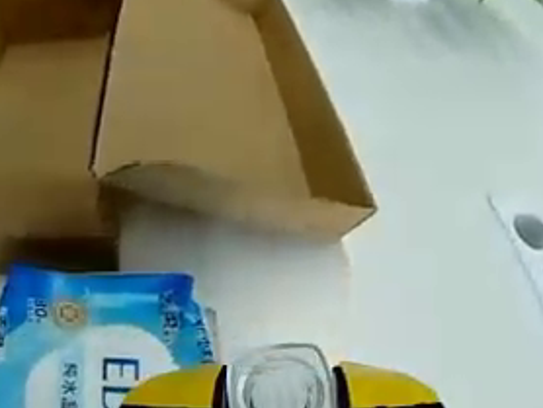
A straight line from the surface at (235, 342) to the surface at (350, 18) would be 44 centimetres long.
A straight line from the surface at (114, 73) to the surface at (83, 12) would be 22 centimetres long.
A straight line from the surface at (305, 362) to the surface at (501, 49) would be 61 centimetres long.
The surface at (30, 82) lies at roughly 34 centimetres from the camera.
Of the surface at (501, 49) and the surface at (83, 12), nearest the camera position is the surface at (83, 12).
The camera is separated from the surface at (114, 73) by 22 centimetres.
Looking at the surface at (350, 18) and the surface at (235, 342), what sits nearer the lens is the surface at (235, 342).
